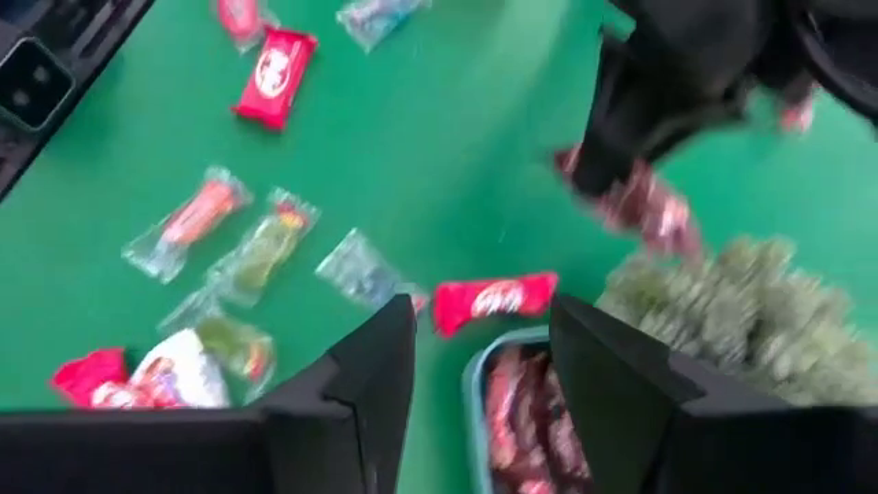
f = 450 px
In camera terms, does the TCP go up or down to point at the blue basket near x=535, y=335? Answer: Down
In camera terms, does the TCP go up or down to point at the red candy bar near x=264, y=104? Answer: Up
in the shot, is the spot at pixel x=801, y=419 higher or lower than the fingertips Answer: Lower
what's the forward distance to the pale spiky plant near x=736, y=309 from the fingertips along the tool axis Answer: ~95 mm
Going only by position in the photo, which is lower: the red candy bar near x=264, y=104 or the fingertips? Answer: The fingertips
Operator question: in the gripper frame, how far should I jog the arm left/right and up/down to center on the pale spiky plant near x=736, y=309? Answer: Right by 134 mm, then down by 49 mm
